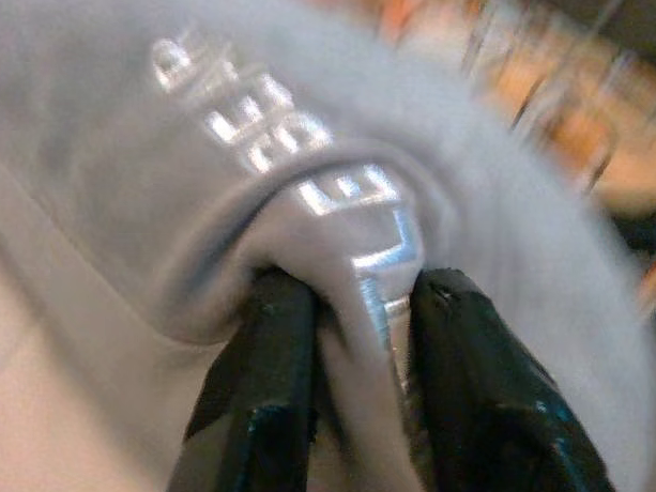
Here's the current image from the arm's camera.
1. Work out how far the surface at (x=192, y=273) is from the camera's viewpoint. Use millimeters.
Somewhere near 96 millimeters.
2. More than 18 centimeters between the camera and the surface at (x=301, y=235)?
No.
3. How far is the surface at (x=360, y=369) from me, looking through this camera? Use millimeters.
Close to 73 millimeters.
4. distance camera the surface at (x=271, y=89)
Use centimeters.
10.8 centimeters or so.
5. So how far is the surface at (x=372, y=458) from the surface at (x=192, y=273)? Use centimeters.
Estimated: 5.3 centimeters.
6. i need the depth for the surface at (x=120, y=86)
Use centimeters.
11.7 centimeters from the camera.
